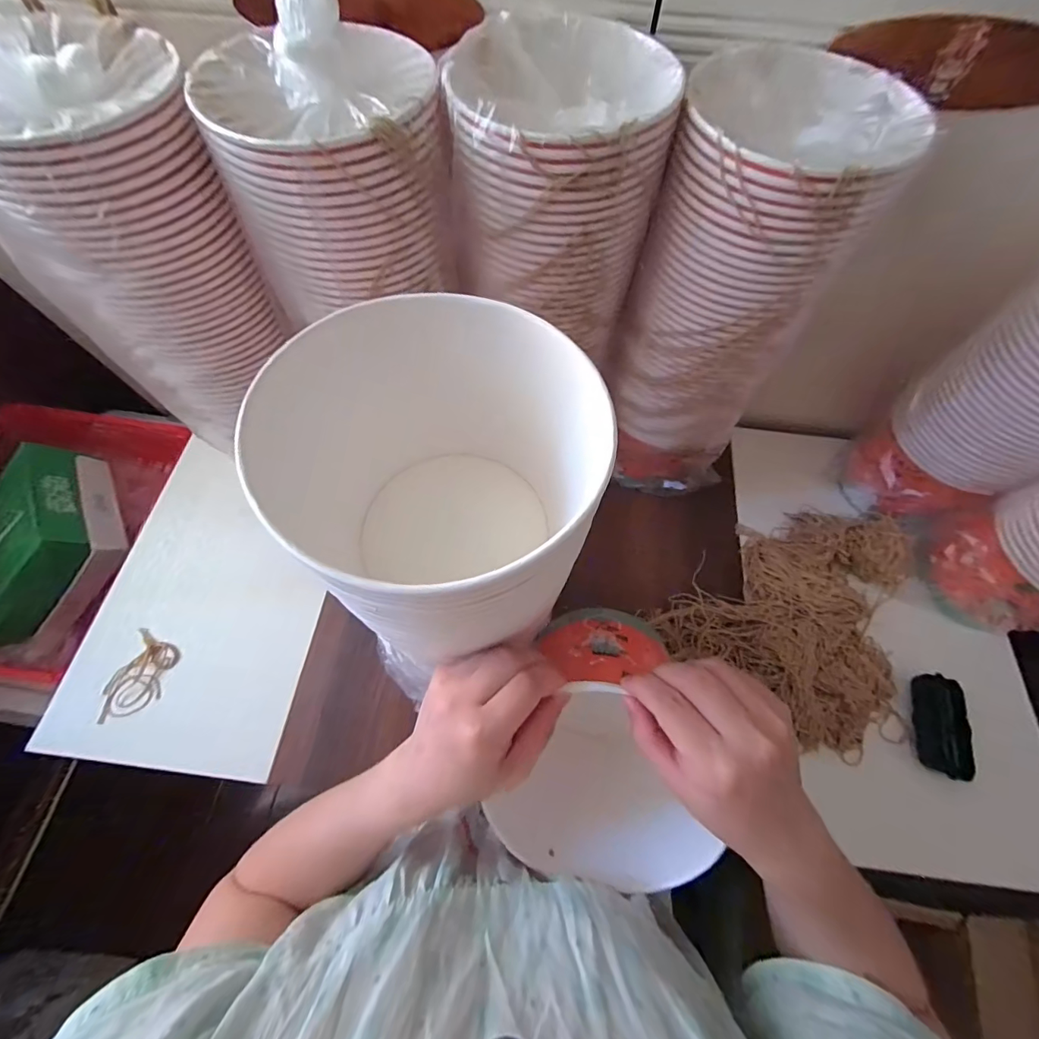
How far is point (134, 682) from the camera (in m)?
0.534
